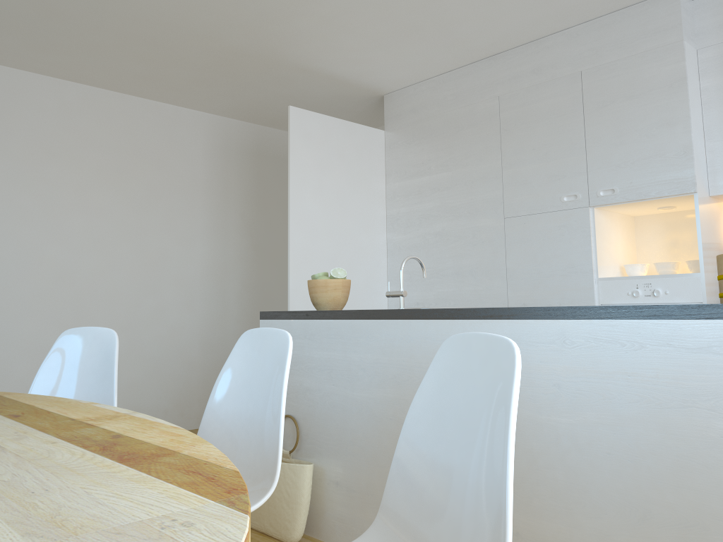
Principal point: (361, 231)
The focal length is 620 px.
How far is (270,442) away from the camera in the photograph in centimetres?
162

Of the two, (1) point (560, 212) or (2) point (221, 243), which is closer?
(1) point (560, 212)

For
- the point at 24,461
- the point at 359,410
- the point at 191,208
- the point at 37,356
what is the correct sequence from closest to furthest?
the point at 24,461, the point at 359,410, the point at 37,356, the point at 191,208

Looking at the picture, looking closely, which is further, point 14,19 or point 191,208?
point 191,208

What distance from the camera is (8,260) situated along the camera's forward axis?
4321 millimetres

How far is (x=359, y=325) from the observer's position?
8.31 ft

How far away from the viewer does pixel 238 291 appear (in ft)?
18.2

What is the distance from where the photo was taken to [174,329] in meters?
5.11

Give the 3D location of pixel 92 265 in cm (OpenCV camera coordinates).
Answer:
(-202, 26, 471)

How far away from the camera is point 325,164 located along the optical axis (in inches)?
181

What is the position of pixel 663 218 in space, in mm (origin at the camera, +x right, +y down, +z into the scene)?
(1933, -84, 4002)

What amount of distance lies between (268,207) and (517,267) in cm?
265

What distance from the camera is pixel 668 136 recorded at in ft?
11.3

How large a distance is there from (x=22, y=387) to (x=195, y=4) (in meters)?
2.84

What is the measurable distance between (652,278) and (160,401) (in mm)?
3705

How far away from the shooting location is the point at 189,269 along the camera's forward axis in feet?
17.2

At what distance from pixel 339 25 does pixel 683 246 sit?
2544 millimetres

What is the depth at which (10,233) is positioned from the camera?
4.34m

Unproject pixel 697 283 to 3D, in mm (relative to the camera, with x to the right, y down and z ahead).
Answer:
(1778, 274, 3309)

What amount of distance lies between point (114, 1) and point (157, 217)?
1982 millimetres

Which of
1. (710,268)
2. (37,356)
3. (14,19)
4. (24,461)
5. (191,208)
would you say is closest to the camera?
(24,461)

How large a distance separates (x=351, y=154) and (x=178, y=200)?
1.56m

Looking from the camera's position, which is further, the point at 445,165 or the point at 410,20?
the point at 445,165
